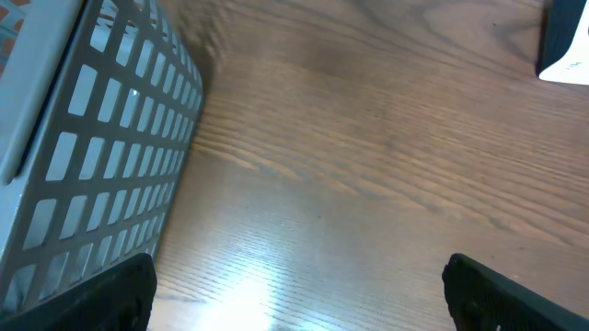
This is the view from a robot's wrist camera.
Looking down from my wrist, is the grey lattice basket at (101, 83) off to my left? -> Yes.
In the gripper's camera frame: up or down to point at the grey lattice basket? -> Up.
how much further does the gripper need to advance to be level with the grey lattice basket
Answer in cm. Round it. -> 10 centimetres.
